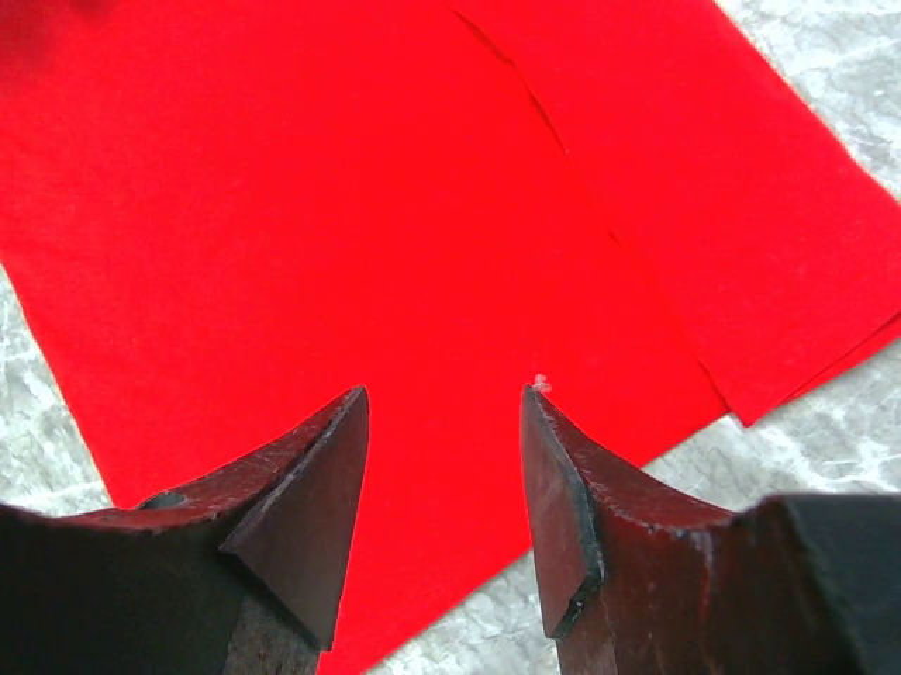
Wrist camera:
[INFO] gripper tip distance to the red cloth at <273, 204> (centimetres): 18
